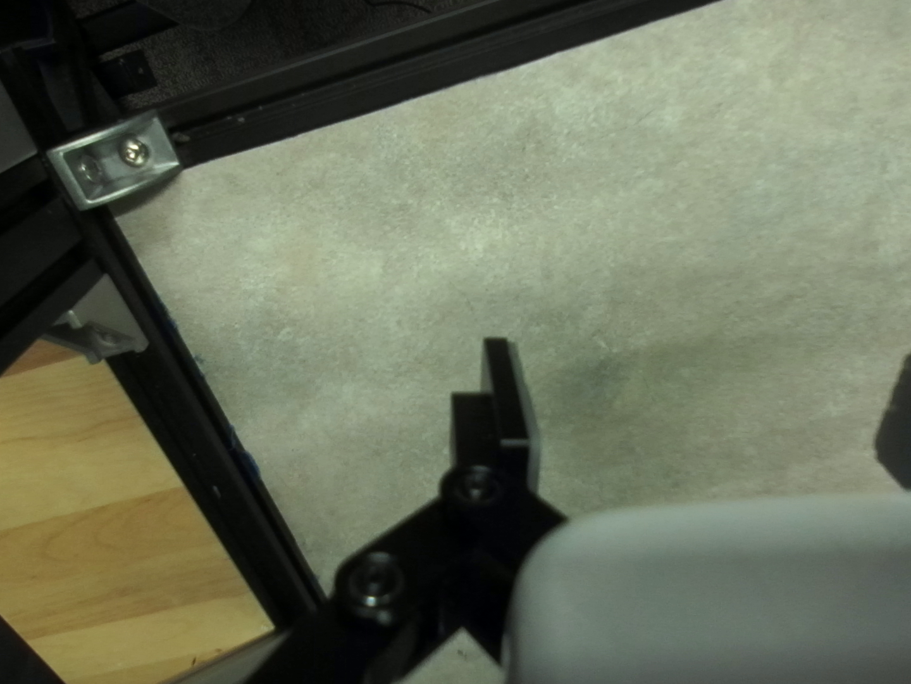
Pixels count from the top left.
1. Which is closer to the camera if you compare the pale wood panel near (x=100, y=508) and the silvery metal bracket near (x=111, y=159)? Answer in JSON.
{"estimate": "silvery metal bracket"}
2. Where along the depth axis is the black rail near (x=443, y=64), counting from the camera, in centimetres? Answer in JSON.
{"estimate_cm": 20.9}
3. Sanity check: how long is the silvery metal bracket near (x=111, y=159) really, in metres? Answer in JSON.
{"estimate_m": 0.035}
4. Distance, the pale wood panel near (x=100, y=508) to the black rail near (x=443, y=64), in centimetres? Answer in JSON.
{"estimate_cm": 23.6}
